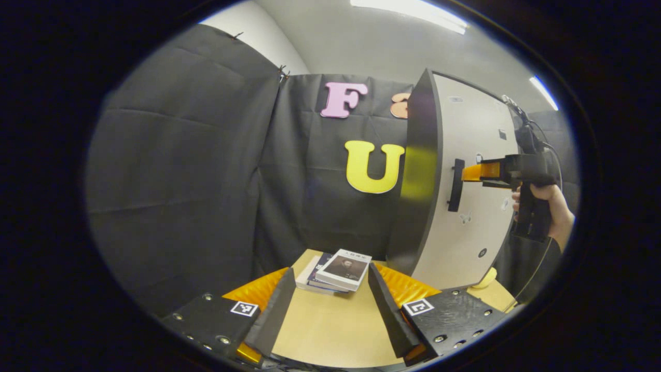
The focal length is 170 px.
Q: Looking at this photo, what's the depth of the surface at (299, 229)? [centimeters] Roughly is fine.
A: 103 centimeters
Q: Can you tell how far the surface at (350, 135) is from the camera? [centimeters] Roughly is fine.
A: 99 centimeters
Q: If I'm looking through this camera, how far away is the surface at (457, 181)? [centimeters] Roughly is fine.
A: 34 centimeters
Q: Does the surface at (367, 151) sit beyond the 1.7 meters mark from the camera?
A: no
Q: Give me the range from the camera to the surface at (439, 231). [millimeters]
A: 382 millimeters
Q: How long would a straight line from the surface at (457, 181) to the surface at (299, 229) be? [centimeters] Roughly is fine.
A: 94 centimeters
